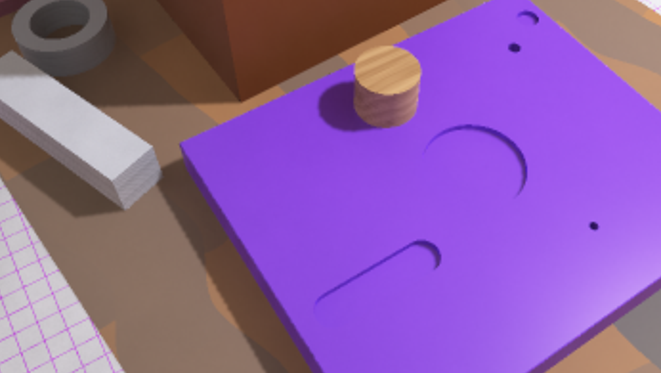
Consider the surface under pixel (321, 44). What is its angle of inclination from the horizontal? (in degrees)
90°.

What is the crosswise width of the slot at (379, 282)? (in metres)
0.016 m.

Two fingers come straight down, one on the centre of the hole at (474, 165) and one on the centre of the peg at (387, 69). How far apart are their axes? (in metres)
0.056 m.

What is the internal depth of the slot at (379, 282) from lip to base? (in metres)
0.004 m.

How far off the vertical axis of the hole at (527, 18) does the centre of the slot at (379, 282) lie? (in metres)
0.183 m.

